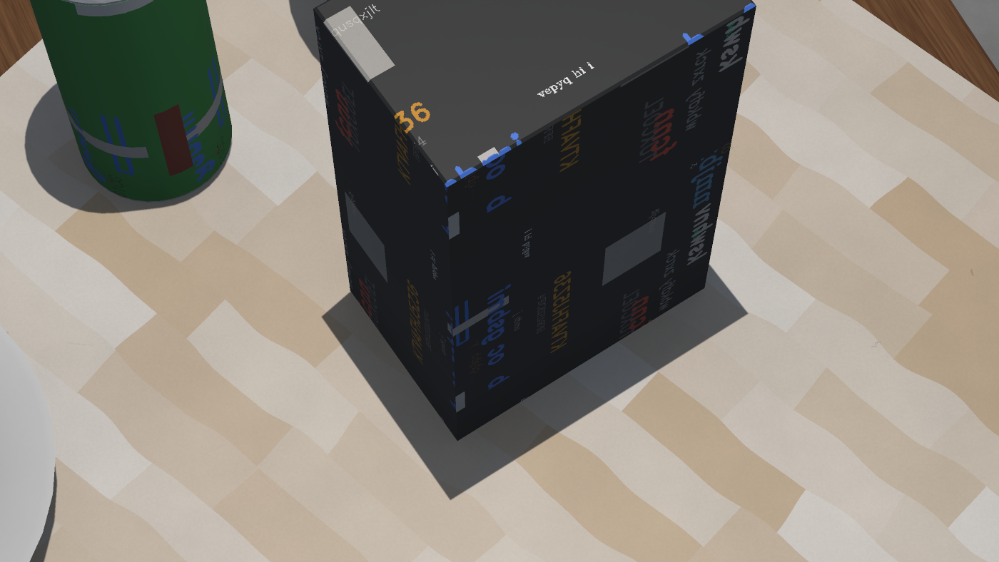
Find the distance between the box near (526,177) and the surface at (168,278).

8.0 inches

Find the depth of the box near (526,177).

25.0 inches

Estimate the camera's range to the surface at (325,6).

25.0 inches

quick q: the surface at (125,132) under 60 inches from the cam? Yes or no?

yes

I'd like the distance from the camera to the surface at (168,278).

31.4 inches

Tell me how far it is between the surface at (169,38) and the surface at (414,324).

4.6 inches

